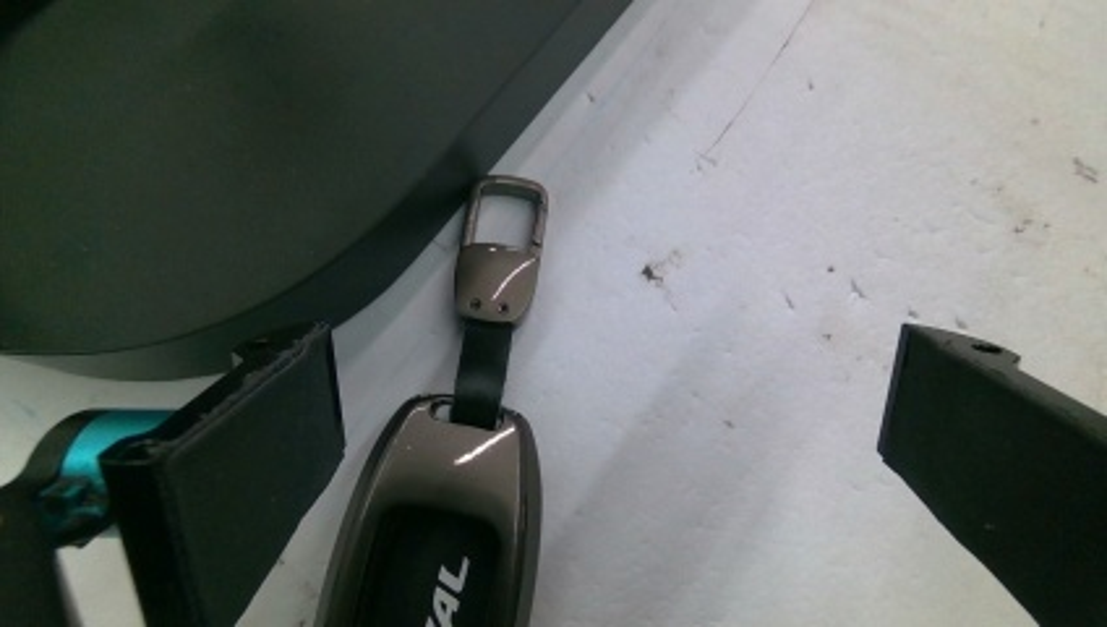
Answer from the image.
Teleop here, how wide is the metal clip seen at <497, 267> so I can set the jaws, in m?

0.020m

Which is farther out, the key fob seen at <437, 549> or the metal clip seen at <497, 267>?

The metal clip

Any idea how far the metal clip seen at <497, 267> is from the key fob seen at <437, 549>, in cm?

6.6cm

